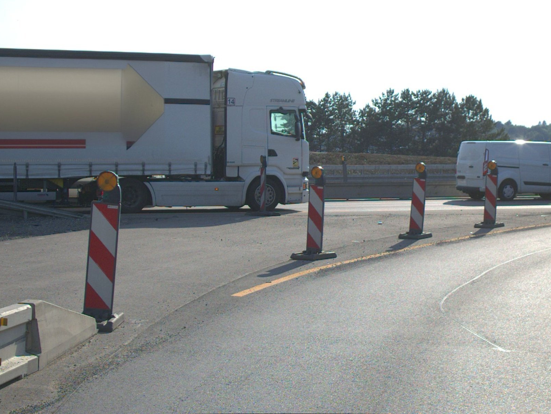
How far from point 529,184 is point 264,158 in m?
11.6

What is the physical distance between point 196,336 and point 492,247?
1194 centimetres

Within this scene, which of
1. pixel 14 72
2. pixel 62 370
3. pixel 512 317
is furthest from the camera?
pixel 14 72

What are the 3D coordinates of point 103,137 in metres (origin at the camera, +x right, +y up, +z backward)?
(-4.30, 1.73, -29.47)

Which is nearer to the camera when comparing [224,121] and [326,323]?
[326,323]

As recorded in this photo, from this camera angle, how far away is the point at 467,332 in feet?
38.9

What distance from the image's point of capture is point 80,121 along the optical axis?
2916 cm

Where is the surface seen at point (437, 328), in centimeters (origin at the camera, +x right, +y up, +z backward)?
(167, -124, -1214)

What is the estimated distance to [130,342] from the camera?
1061 centimetres

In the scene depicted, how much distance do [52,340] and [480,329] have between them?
509 centimetres

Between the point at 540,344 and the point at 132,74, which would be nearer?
the point at 540,344

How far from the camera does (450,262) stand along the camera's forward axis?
19.2 m

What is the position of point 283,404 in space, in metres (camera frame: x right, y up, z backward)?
(0.05, -1.31, -7.90)

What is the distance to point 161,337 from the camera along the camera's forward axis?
429 inches

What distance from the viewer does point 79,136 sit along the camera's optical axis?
29193 mm

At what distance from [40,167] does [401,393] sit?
21436 millimetres

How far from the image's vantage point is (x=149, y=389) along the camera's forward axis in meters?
8.39

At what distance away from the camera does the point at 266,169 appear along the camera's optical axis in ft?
103

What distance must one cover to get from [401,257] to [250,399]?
1175cm

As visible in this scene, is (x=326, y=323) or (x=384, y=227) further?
(x=384, y=227)

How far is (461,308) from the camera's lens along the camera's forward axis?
1374 centimetres

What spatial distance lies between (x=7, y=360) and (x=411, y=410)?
111 inches

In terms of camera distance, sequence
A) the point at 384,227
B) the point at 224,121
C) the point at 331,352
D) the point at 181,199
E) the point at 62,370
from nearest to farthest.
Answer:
the point at 62,370 < the point at 331,352 < the point at 384,227 < the point at 181,199 < the point at 224,121
